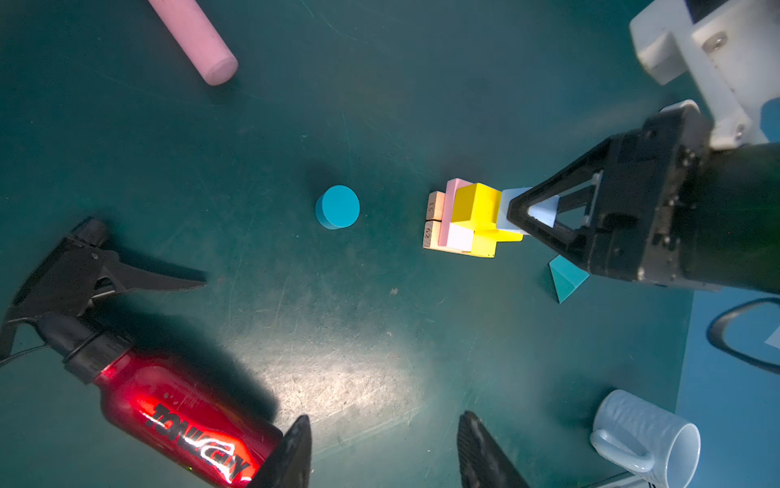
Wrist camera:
Dragging both straight at the camera, does the tan bars at [434, 206] reach it after the red bottle at [177, 406]?

yes

Numbering them 1 and 2 from the right in this photo, which gets number 1, the tan bars at [434, 206] or the red bottle at [177, 406]?

the tan bars

If a tape measure were stretched from the red bottle at [177, 406] to the tan bars at [434, 206], which way would it unroll in the image, right or left?

right

Pulled directly away from the camera, would the tan bars at [434, 206] lead the way ahead of the red bottle at [177, 406]?

yes

